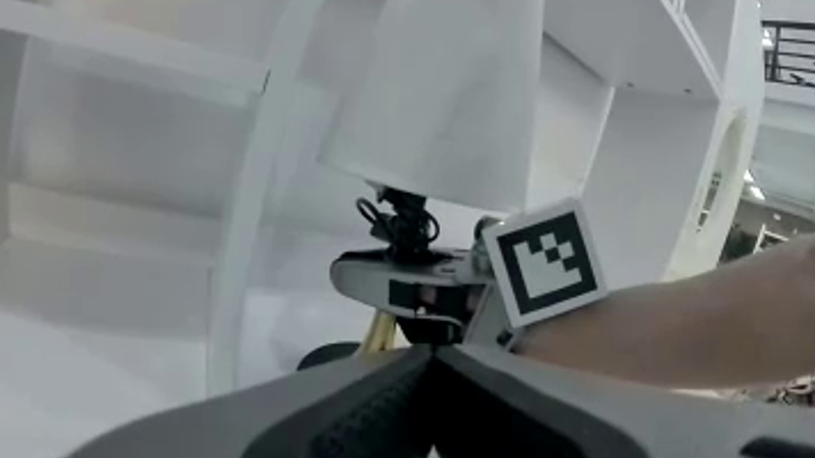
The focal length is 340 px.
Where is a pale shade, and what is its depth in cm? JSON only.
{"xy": [438, 115], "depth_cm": 19.6}
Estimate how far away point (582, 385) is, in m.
0.077
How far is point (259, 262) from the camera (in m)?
0.411
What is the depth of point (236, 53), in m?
0.355
